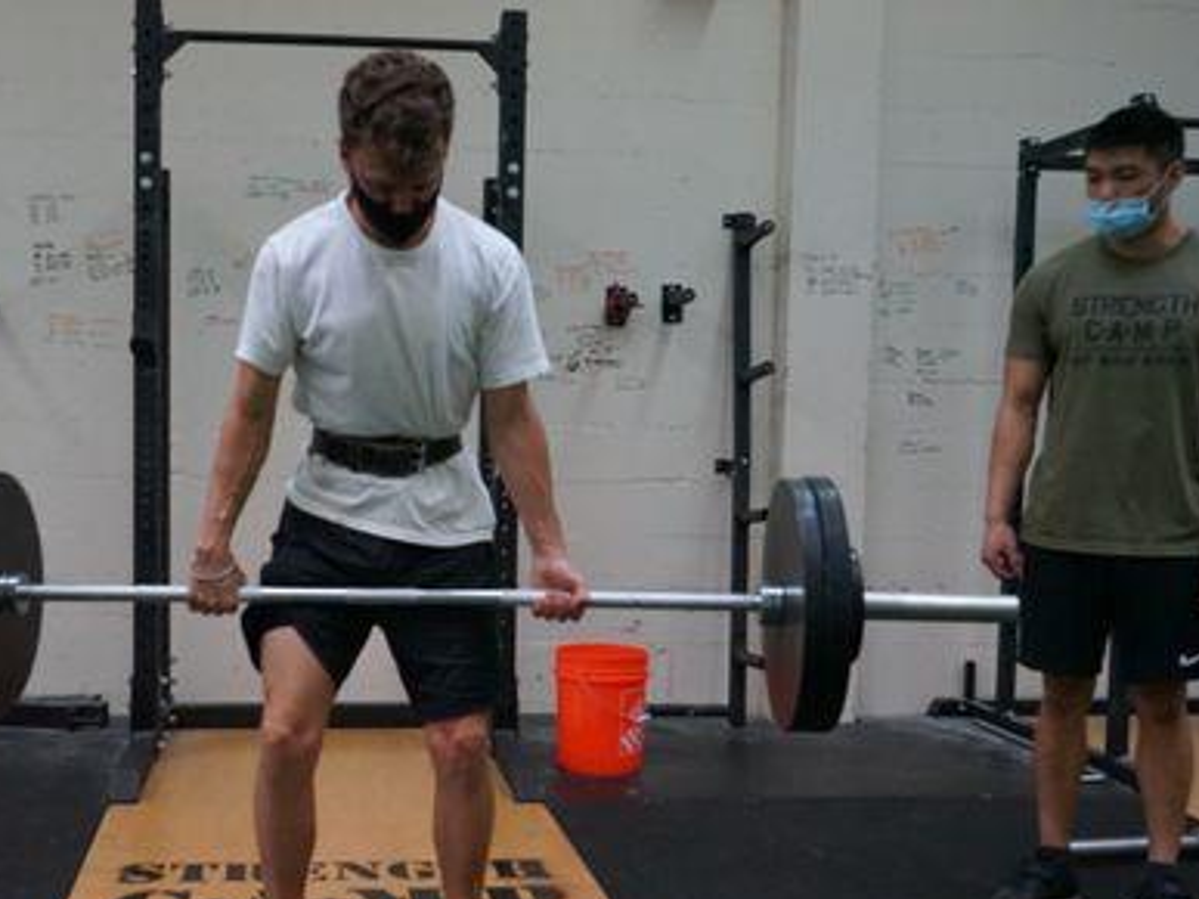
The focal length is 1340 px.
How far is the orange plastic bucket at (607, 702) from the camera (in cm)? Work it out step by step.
Endpoints: (601, 641), (601, 779)
Actual span ≈ 33.4 cm
Span in pixels = 779 − 641 = 138 px
Depth = focal length × actual span / span in pixels = 1340 × 33.4 / 138 = 324.3 cm
